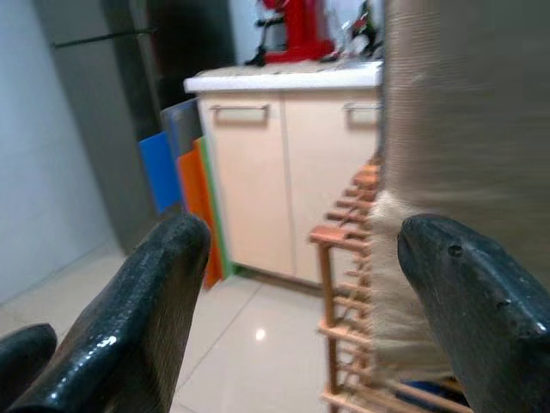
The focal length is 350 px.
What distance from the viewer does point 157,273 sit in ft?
0.223

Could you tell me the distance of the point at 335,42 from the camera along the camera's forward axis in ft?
3.922

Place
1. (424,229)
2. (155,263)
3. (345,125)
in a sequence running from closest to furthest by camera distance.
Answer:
(155,263) → (424,229) → (345,125)

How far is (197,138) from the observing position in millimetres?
1144

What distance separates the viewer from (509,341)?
2.38 inches

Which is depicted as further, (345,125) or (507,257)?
(345,125)

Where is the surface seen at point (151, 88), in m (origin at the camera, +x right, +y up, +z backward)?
(-0.384, 0.353, -1.074)

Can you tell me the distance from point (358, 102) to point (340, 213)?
0.411m

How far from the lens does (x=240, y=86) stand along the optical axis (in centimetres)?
99.0

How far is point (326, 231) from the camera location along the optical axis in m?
0.538

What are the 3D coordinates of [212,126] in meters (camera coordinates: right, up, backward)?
(-0.198, 0.238, -1.101)

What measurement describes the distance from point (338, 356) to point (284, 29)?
1.088 m

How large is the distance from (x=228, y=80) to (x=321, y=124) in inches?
11.99

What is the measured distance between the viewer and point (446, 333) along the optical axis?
0.081 m

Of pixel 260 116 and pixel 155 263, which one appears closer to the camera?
pixel 155 263

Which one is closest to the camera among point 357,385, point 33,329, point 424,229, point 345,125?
point 424,229

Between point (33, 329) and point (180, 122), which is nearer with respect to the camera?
point (33, 329)

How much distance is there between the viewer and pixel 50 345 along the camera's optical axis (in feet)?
0.506

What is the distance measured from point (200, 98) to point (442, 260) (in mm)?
1085

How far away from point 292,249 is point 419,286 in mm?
1079

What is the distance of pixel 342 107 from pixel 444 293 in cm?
86.8

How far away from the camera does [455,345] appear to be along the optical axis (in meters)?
0.078

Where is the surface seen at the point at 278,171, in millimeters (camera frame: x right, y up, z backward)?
(9, 92, -1058)
